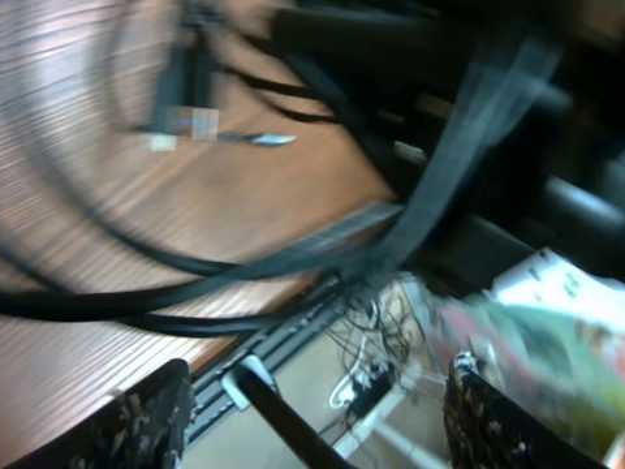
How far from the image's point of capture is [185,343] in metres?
0.442

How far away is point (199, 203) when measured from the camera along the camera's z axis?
42.7 centimetres

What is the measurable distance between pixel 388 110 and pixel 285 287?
37.9 cm

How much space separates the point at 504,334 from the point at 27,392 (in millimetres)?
1429

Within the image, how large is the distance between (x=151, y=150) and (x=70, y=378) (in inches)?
8.69

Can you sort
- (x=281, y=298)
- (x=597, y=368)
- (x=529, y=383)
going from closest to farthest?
(x=281, y=298) → (x=597, y=368) → (x=529, y=383)

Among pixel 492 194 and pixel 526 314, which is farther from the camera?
pixel 526 314

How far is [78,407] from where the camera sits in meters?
0.395

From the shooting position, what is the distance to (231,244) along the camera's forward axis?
0.451 meters

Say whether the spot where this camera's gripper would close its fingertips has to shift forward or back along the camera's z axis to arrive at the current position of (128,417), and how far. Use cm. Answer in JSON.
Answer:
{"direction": "back", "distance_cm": 2.8}

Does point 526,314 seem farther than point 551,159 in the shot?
Yes

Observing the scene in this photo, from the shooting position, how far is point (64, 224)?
368 millimetres

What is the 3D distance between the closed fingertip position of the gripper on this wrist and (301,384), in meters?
1.564

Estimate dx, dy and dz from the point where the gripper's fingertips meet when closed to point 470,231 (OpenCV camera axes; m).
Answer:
(0.042, -0.035, 0.021)

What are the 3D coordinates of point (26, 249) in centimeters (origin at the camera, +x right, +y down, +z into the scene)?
(-23.8, 1.2, 35.6)

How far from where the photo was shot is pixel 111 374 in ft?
1.333

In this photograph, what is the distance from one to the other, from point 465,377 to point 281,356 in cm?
41.6

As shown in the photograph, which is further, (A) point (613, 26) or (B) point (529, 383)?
(B) point (529, 383)

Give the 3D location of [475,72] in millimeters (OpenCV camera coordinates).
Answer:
(41, -40, 103)

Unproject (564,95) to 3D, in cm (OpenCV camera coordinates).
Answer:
(6.2, -3.4, 10.1)

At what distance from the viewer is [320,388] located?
162.2 centimetres

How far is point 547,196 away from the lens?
0.097m

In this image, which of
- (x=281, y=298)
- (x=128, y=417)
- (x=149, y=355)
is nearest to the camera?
(x=128, y=417)

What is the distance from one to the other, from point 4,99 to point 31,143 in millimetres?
37

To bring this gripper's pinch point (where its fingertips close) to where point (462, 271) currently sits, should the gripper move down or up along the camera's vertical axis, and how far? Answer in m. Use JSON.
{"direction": "up", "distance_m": 0.023}

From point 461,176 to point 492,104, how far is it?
2.1 cm

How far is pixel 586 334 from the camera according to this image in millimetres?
1188
